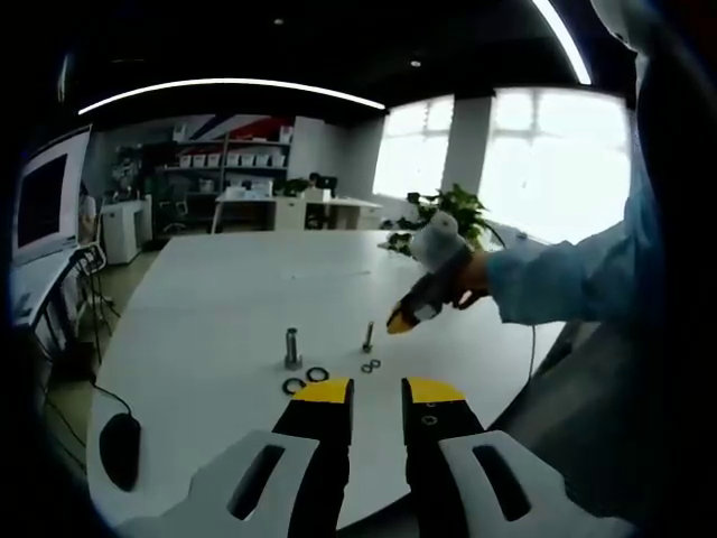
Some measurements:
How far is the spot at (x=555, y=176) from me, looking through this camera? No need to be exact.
About 67 in.

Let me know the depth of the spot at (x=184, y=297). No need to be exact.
About 17 in.

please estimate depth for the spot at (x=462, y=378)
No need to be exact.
About 15 in.

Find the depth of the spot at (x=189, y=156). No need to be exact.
About 137 in.

